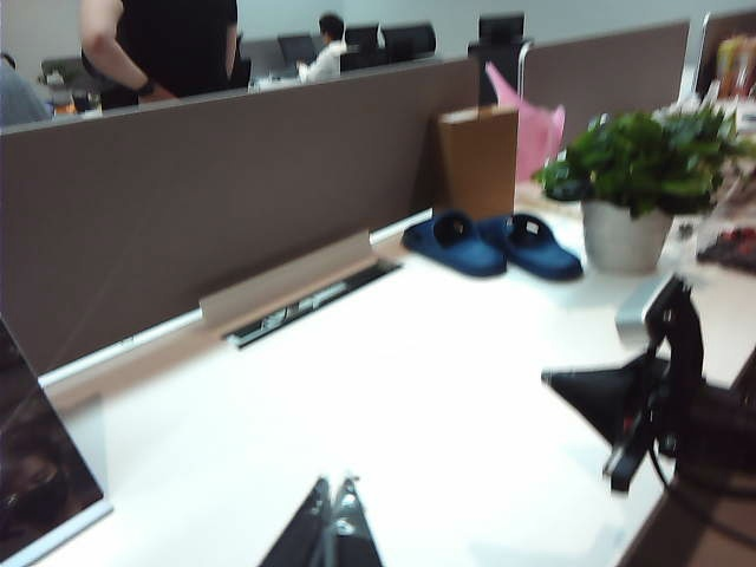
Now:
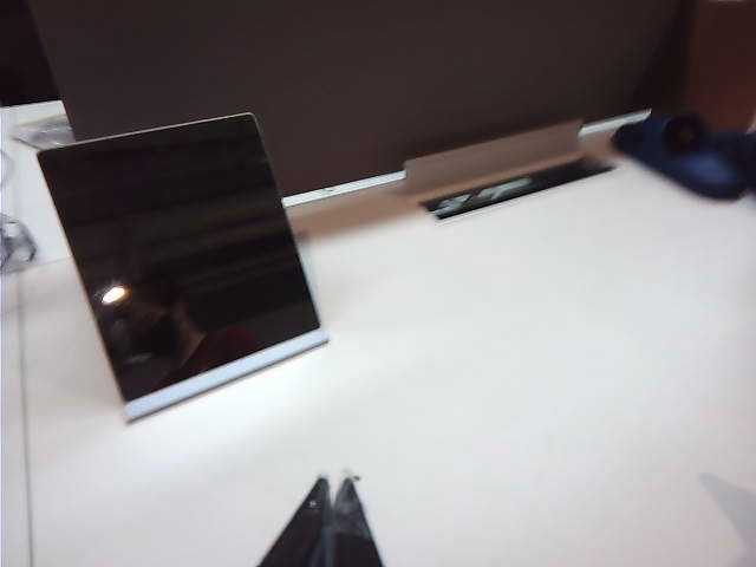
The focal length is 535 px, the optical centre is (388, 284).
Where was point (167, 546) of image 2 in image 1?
out of view
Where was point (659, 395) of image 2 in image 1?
[428, 481]
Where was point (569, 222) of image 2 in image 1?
[363, 326]
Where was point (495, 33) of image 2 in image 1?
[264, 174]
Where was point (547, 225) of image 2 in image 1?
[342, 333]
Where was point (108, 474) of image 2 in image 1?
out of view
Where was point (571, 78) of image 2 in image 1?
[350, 196]
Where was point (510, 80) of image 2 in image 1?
[292, 209]
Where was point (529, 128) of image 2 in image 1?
[324, 243]
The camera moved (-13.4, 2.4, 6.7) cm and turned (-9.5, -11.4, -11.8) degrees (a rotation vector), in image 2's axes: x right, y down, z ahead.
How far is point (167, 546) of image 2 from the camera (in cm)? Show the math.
In image 1: out of view, so can't triangulate
Estimated depth ~ 37.0 cm
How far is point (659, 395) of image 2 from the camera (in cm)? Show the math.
In image 1: (428, 481)
Lens distortion: small
Without the rotation = (428, 481) rotated by (9.5, 11.4, 11.8) degrees = (501, 404)
Disparity in x = 501 - 659 = -158 px
Pixels from centre = 501 - 388 = 113 px
Depth = (focal length * move right - pixels from centre * move ahead) / disparity = (535 * (-13.4) - 113 * 6.7) / (-158) = (-7169 - 757.1) / (-158) = -7926.1 / (-158) = 50.2 cm
